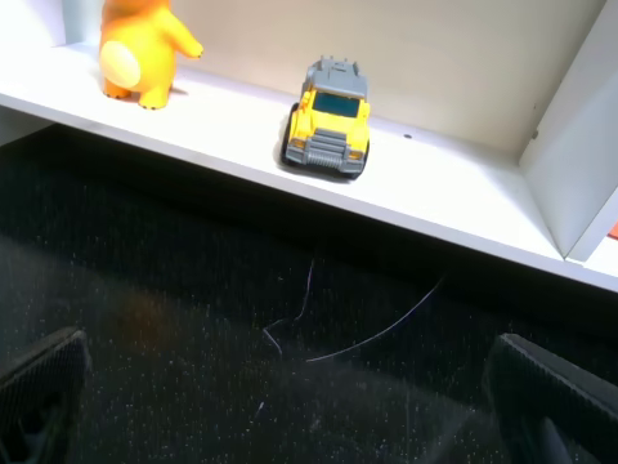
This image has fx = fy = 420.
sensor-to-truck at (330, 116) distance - 29.6 cm.
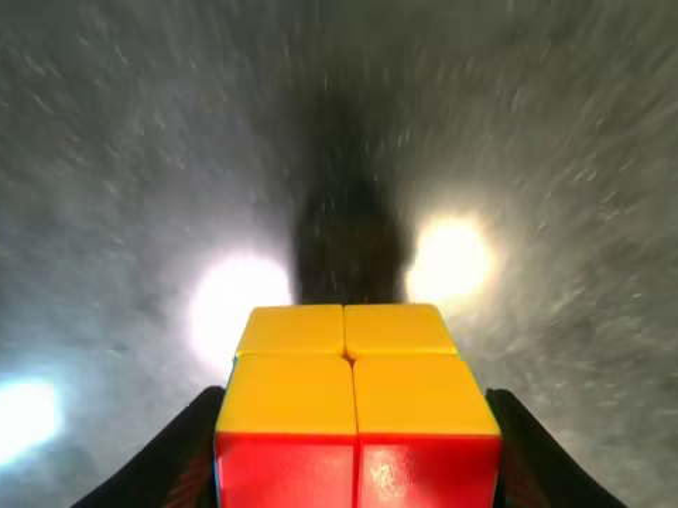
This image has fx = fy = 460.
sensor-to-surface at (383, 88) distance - 13.9 cm.
